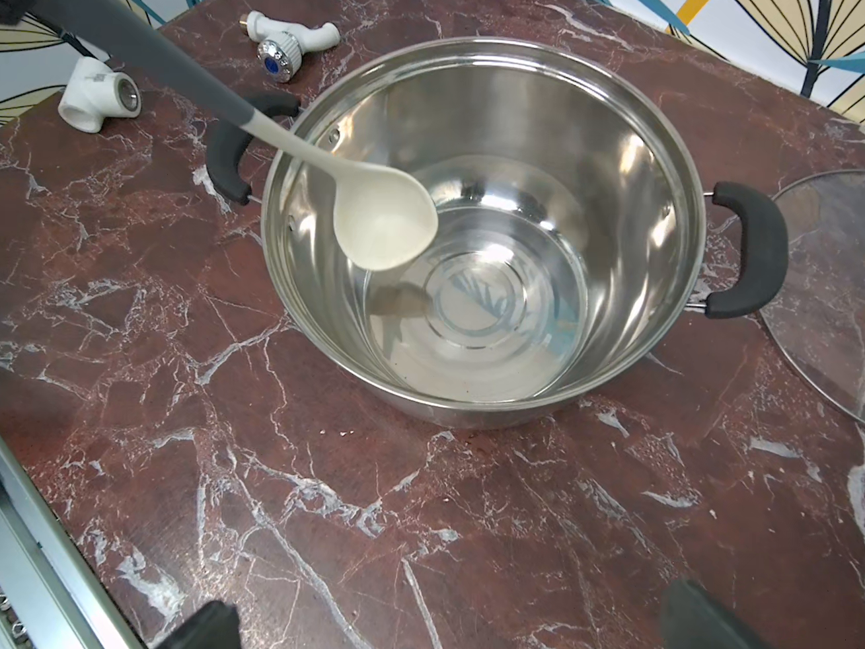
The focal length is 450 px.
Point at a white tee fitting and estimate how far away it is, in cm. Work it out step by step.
Position in the image: (100, 94)
Endpoints: (86, 132), (116, 72)
Span in pixels = sqrt((116 - 86)^2 + (132 - 72)^2) = 67 px
Physical span: about 6.5 cm
Distance from the camera = focal length * physical span / span in pixels = 450 * 6.5 / 67 = 43.7 cm
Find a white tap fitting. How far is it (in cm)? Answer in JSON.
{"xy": [285, 39], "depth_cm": 46.2}
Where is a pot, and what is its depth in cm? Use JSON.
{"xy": [550, 284], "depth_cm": 37.0}
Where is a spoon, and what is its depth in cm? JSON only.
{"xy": [382, 207], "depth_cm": 32.6}
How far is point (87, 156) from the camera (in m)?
0.448
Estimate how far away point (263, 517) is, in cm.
30.9
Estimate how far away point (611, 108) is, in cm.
30.5
